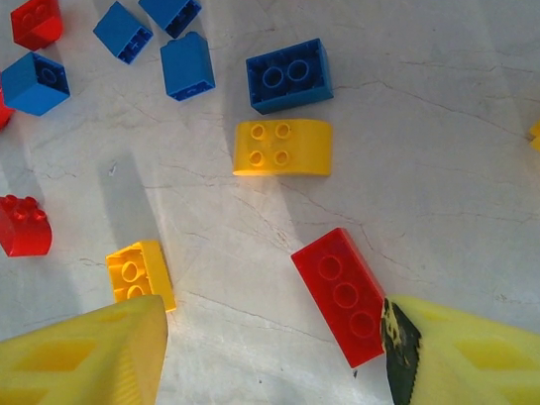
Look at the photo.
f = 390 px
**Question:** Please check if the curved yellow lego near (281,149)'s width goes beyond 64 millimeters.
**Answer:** no

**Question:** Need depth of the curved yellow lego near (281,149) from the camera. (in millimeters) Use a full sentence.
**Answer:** In this image, the depth of the curved yellow lego near (281,149) is roughly 229 millimeters.

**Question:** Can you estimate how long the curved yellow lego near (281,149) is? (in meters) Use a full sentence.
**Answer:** Based on the photo, the length of the curved yellow lego near (281,149) is estimated at 0.060 meters.

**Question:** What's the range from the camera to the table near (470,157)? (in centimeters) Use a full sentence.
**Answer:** The camera is separated from the table near (470,157) by 20.9 centimeters.

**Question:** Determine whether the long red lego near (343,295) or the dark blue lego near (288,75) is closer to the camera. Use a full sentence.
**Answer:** Checking the long red lego near (343,295) against the dark blue lego near (288,75), the one with less depth is the long red lego.

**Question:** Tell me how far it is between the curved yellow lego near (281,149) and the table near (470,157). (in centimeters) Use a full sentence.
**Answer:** The straight-line distance between the curved yellow lego near (281,149) and the table near (470,157) is 10.3 centimeters.

